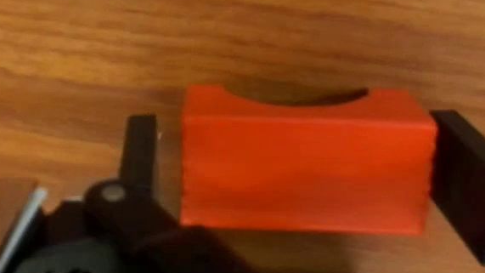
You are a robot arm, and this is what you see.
Operator: Roughly how long would you say the orange block is (cm)? Return JSON.
Robot: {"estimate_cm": 6.0}
Operator: Planning a pinch grasp on the orange block: how wide is it (cm)? Return JSON.
Robot: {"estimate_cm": 3.1}
Operator: what is distance of the orange block to the camera
I need it in cm. Return JSON.
Robot: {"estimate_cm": 15.0}
